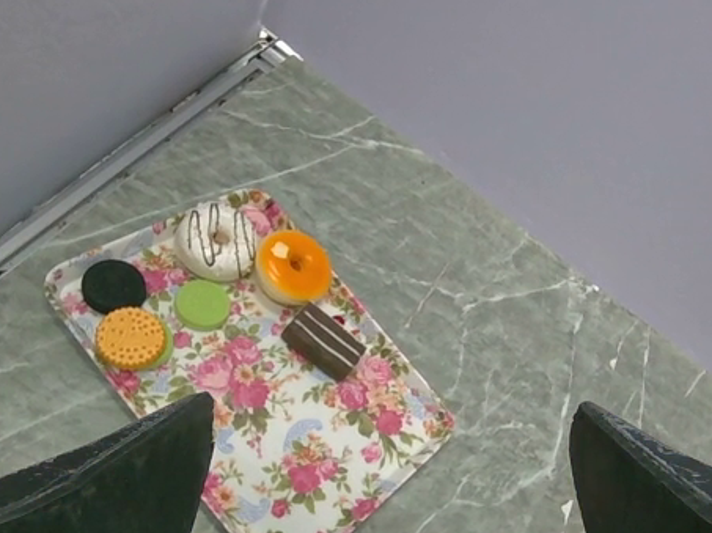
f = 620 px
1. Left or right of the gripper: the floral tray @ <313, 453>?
left
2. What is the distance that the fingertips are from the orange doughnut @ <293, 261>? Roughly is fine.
0.41 meters
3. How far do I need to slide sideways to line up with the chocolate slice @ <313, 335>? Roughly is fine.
left 0.08 meters
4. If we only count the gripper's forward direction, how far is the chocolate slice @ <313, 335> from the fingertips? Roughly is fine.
0.25 meters
